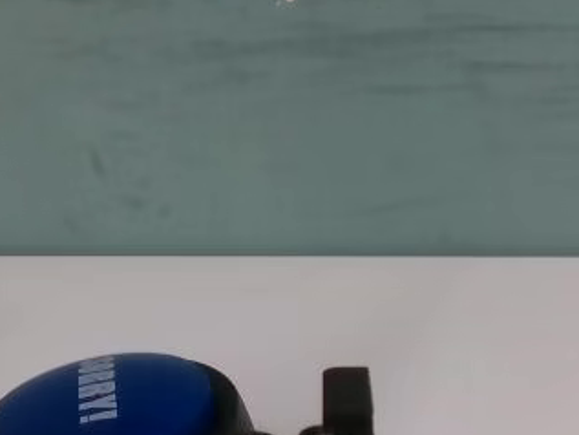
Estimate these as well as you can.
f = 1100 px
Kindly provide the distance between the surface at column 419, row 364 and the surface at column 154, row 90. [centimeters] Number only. 19.7
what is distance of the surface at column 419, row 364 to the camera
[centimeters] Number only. 40.2
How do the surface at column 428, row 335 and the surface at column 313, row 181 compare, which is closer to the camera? surface at column 428, row 335
